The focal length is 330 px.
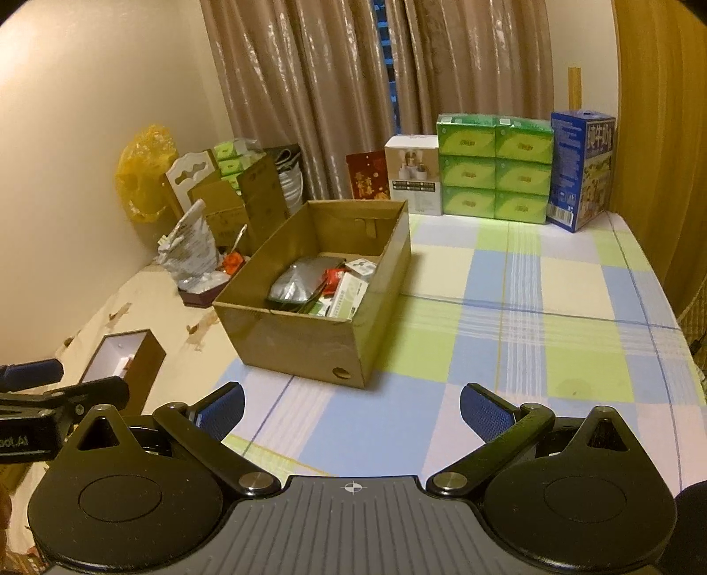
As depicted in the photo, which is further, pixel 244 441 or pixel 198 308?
pixel 198 308

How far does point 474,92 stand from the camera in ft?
4.20

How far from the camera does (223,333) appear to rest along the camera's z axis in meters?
1.02

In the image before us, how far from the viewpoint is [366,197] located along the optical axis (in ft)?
2.73

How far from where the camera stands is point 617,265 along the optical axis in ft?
1.79

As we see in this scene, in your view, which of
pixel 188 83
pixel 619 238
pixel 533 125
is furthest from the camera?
pixel 188 83

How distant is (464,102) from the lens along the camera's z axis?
4.341ft

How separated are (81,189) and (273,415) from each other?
151.4 centimetres

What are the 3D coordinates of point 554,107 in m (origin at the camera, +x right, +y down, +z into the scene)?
(0.936, -0.915, 1.108)

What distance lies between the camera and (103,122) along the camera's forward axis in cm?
109.3

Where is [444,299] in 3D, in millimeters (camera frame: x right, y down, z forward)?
(163, -12, 566)

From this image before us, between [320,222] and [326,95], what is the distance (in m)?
1.25

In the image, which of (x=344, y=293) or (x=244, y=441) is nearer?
(x=244, y=441)

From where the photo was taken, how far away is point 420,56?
1.22 m

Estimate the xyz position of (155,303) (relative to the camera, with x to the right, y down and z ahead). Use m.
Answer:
(-0.843, -0.012, 1.247)

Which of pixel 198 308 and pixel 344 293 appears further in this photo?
pixel 198 308

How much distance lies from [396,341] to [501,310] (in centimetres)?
19.0

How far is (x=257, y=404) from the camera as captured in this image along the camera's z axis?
0.45m

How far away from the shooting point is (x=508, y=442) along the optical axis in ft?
0.22

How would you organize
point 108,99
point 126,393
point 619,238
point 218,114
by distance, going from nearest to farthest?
point 126,393, point 619,238, point 108,99, point 218,114

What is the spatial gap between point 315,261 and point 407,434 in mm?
372

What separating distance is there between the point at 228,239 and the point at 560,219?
123.5 cm

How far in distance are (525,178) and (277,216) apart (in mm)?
1183
